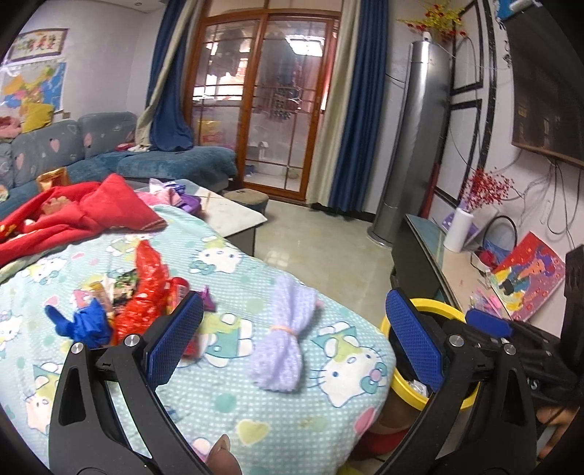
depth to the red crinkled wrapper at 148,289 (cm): 21
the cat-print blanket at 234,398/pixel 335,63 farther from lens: pixel 335,63
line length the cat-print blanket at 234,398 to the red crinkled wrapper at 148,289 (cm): 15
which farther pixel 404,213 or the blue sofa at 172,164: pixel 404,213
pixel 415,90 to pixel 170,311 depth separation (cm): 107
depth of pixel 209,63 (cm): 199
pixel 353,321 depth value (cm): 31
